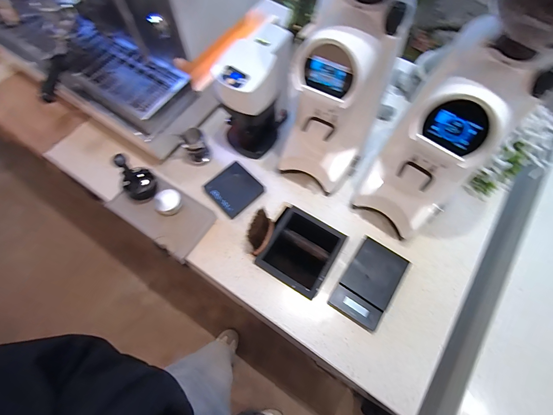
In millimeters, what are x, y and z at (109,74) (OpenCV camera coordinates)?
(-420, -335, 735)

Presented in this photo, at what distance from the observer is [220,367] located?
0.801 meters

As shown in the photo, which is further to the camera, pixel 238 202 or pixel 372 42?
pixel 238 202

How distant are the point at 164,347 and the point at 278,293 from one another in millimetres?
897

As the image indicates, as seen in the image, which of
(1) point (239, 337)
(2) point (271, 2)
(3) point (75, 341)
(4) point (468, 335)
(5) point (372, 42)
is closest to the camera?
(3) point (75, 341)

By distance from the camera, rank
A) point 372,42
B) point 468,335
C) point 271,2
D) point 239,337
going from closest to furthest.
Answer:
point 372,42, point 468,335, point 271,2, point 239,337

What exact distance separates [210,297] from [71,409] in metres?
1.160

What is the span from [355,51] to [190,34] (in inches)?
15.36

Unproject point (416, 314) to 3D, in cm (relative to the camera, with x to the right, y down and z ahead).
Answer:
(30.8, 23.6, 64.6)

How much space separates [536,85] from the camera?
42.8 cm

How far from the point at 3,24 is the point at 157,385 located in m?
1.095

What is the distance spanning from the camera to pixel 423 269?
0.680 meters

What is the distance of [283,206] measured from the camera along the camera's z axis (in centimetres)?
76.9

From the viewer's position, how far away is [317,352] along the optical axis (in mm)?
633

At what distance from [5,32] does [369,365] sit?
1.311 m

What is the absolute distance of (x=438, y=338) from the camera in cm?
62.8

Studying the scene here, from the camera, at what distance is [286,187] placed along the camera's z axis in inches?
30.87

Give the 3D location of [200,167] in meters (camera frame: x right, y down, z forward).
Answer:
(-0.210, -0.111, 0.807)

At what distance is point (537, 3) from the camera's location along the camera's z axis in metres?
0.361

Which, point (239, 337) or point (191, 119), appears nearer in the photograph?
point (191, 119)

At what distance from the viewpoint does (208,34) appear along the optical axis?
701mm

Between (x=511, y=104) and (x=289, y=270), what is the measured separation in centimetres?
58.7
